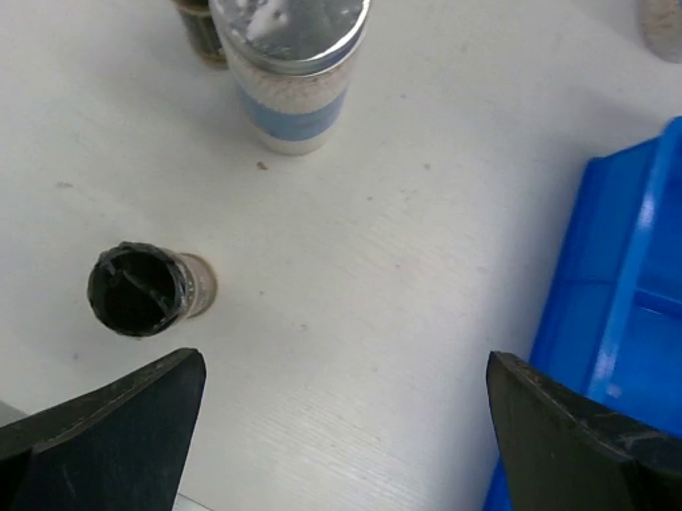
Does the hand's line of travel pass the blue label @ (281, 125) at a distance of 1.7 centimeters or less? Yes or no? no
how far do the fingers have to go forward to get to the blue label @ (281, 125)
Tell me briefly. About 15.3 centimeters.
